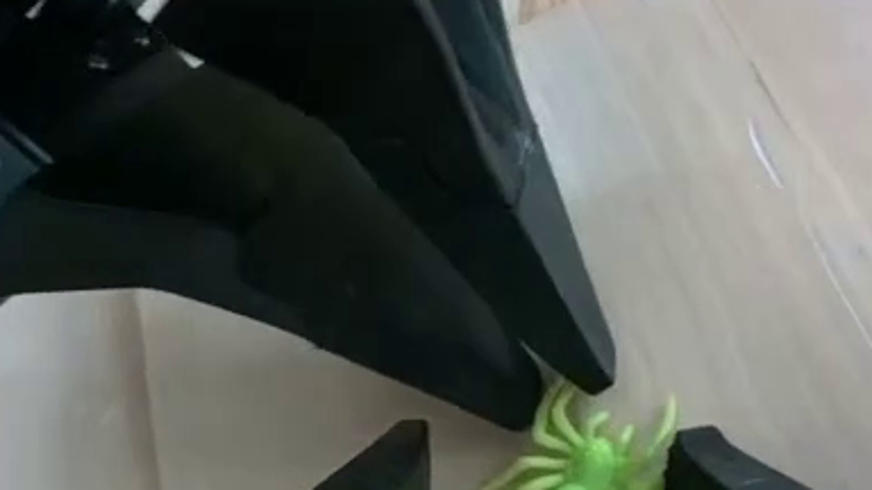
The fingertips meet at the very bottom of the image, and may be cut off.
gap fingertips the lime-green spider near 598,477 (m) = 0.007
